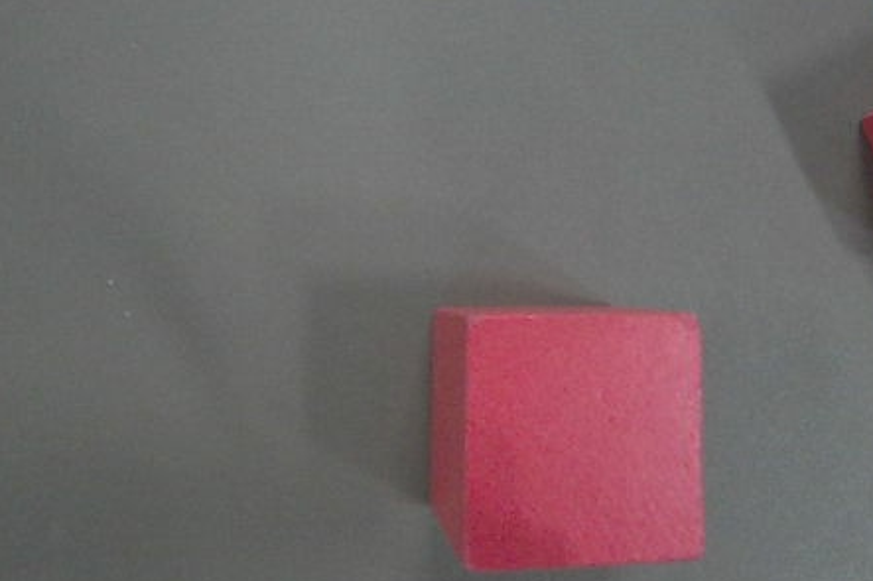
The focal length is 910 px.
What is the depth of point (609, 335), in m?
0.186
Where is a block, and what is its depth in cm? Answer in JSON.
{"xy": [564, 408], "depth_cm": 18.3}
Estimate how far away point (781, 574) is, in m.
0.241
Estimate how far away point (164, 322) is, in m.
0.221
